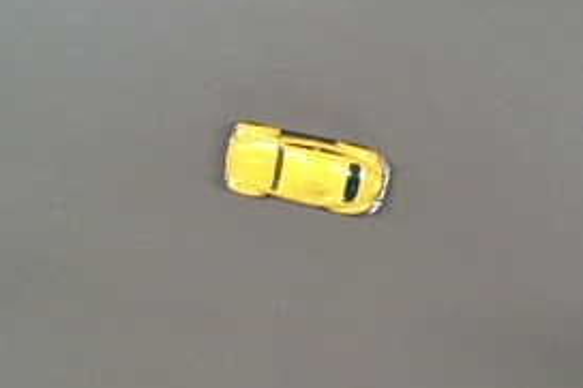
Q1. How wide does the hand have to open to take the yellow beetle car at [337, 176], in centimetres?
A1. 4.3

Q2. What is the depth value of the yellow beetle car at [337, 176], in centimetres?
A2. 54.1

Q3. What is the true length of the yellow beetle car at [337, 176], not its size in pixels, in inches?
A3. 4.3

